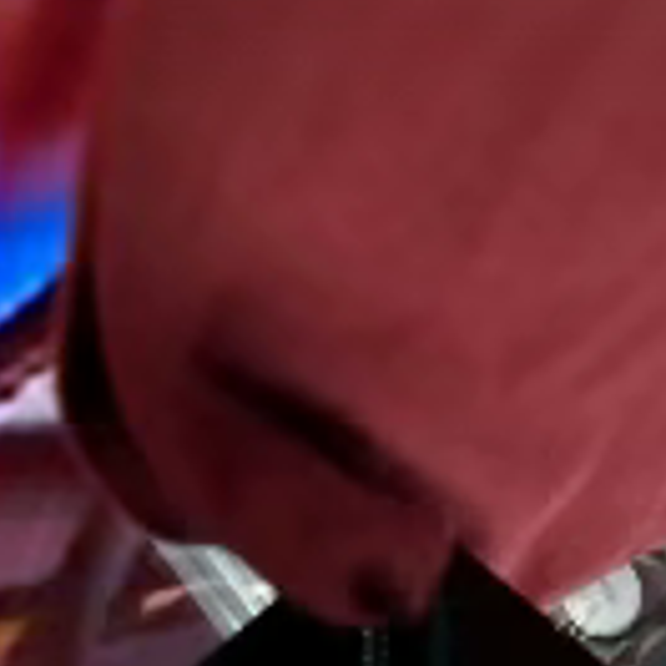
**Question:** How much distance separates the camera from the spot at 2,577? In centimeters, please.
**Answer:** Roughly 16 centimeters

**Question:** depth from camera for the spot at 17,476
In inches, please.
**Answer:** Roughly 6 inches

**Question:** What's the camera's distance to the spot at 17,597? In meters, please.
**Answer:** Roughly 0.16 meters

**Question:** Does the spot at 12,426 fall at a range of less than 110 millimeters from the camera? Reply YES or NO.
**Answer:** NO

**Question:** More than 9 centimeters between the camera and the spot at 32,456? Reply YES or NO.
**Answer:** YES

